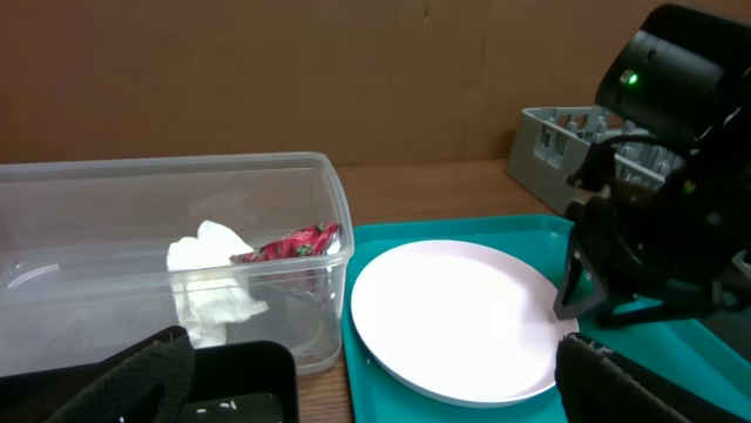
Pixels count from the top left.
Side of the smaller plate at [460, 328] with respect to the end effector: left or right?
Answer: right
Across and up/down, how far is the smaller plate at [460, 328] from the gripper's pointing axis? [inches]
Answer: 2.8 in right; 6.1 in down
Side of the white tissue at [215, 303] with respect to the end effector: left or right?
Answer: left
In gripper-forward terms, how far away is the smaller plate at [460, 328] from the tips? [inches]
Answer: approx. 6.9 in
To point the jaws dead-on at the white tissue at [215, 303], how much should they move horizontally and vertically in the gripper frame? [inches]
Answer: 4.0 in left; 3.3 in down
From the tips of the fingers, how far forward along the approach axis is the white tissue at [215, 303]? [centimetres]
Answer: approx. 11.8 cm
